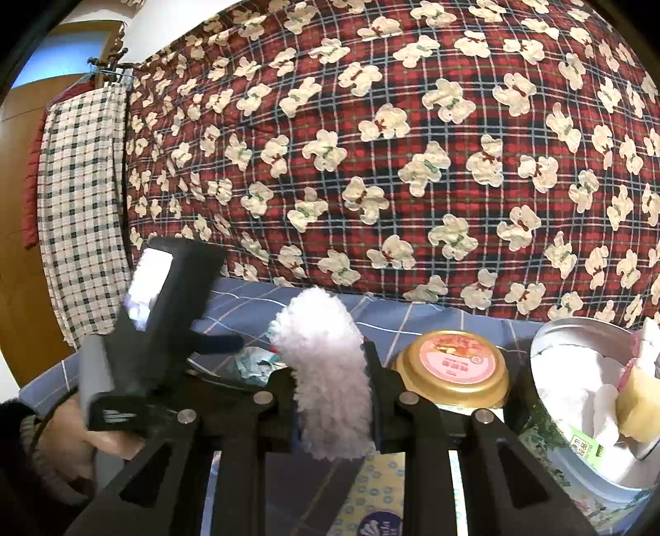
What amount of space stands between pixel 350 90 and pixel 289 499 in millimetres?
494

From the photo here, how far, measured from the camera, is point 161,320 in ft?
0.32

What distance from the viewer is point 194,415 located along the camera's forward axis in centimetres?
6.4

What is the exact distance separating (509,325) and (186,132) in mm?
795

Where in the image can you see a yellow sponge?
(635,408)

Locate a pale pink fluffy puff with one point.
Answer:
(326, 363)

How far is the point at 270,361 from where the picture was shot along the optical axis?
23.3 centimetres

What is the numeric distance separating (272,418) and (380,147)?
0.37 m

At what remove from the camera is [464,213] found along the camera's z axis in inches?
12.88

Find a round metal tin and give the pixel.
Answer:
[553,342]

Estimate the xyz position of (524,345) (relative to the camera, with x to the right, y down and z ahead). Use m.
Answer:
(0.277, 0.089, 0.281)

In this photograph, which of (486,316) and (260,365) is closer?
(260,365)

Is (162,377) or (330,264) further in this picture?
(330,264)

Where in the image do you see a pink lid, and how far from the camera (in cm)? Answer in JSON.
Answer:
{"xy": [454, 363], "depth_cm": 20.1}

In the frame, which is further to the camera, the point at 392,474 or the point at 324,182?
the point at 324,182

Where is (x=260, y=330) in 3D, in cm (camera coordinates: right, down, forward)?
(-10.8, 7.0, 36.5)

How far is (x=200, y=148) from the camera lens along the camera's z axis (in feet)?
1.52

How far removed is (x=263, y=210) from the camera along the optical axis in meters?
0.46

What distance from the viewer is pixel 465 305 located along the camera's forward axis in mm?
391

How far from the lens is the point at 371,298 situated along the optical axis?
44.7cm

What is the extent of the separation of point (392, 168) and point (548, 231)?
0.878ft
